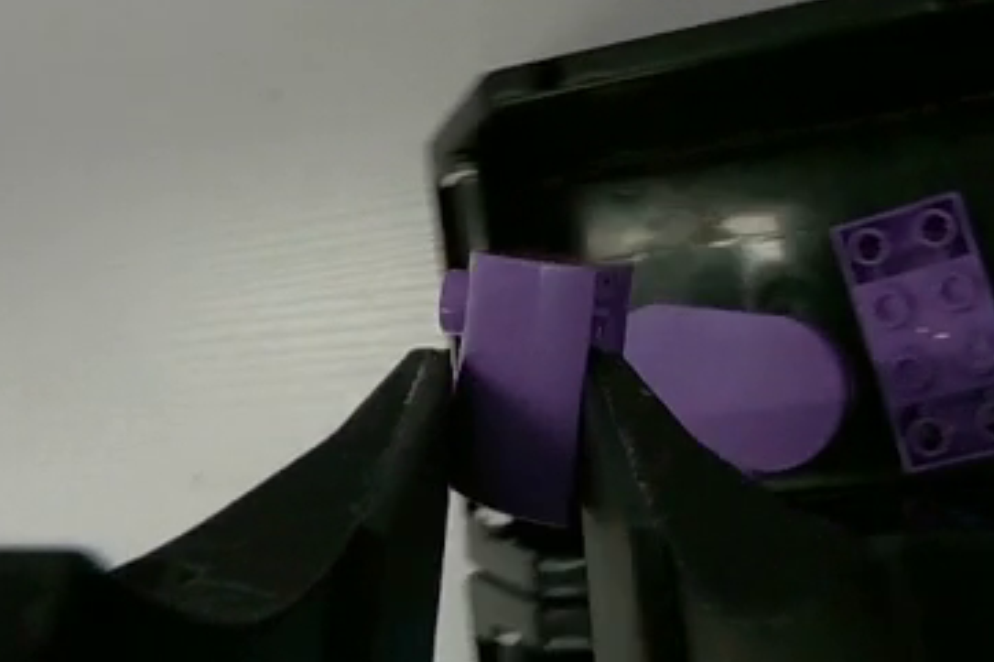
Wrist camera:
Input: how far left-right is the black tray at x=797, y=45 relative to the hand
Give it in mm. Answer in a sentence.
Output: To be in line with the black tray, the fingertips should slide 60 mm right.
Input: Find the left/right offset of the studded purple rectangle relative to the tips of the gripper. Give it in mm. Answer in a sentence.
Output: The arm's lateral step to align the jaws with the studded purple rectangle is 101 mm right.
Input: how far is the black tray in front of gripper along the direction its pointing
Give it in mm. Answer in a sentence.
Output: Along the tool axis, the black tray sits beyond the tool tip by 99 mm.
